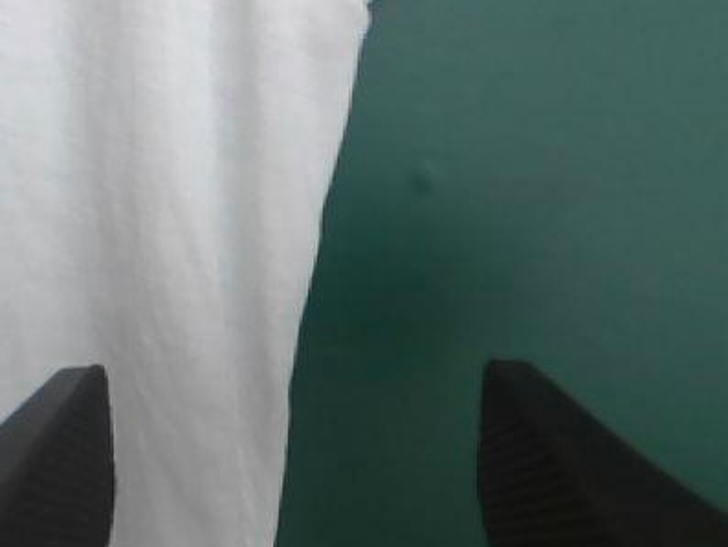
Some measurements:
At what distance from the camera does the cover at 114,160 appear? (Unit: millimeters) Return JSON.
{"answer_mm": 163}

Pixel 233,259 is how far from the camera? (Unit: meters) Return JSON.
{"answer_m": 0.169}

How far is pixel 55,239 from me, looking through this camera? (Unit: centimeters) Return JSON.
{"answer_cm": 16.4}

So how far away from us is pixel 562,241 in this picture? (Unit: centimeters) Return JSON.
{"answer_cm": 17.6}

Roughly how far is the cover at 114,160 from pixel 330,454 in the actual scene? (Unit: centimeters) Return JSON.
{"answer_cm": 7.0}

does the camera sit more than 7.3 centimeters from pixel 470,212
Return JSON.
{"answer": true}

